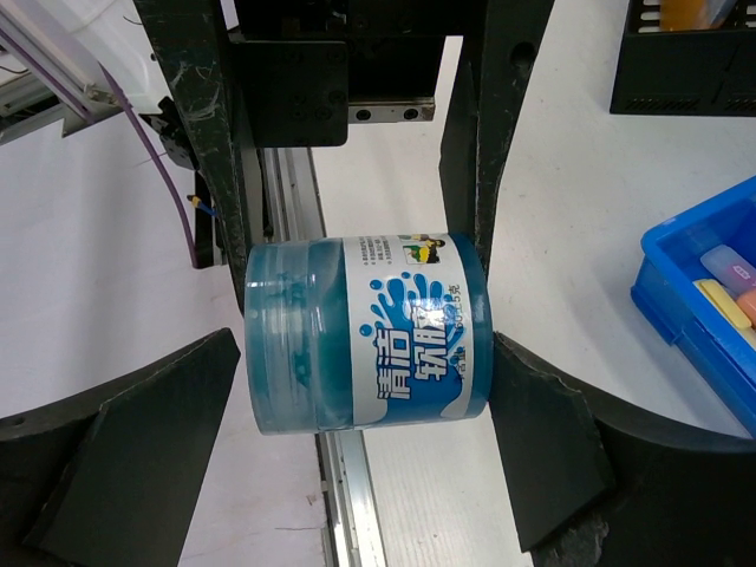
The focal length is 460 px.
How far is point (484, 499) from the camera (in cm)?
34.6
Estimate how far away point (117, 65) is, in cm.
40.3
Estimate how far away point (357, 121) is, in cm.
19.4
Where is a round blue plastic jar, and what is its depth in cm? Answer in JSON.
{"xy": [369, 330], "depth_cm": 12.4}
